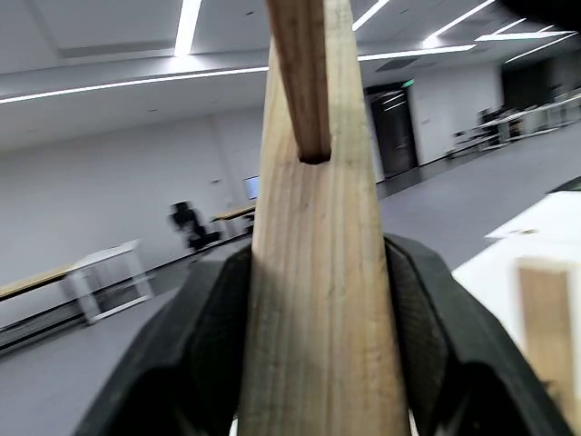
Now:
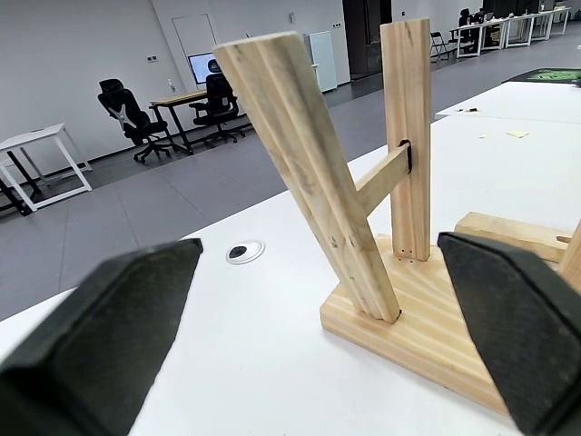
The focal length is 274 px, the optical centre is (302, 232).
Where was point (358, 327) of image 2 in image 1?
out of view
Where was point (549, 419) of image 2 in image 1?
on the gripper
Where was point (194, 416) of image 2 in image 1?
out of view
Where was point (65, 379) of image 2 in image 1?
on the gripper
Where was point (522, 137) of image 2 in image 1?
out of view
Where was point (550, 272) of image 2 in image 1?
on the gripper
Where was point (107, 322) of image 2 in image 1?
on the gripper
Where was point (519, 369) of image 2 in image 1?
on the gripper
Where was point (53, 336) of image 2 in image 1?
on the gripper
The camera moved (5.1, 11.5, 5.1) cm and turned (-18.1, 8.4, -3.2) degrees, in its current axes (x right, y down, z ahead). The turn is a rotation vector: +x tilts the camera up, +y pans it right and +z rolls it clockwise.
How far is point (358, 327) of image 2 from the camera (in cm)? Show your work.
Same point in image 1: out of view, so can't triangulate
Estimated depth ~ 24.1 cm
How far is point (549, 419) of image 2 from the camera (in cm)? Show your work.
Same point in image 1: it moves with the camera, so can't triangulate
Estimated depth ~ 5.2 cm
